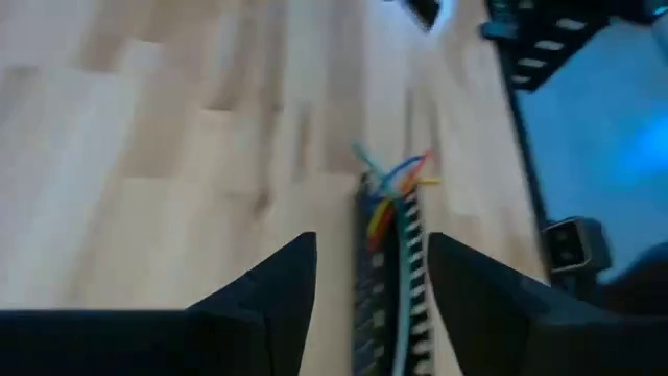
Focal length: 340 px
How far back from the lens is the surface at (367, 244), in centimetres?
~30.7 cm
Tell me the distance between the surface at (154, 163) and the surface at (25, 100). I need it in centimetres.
~13.0 cm
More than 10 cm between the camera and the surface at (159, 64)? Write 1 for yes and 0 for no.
1
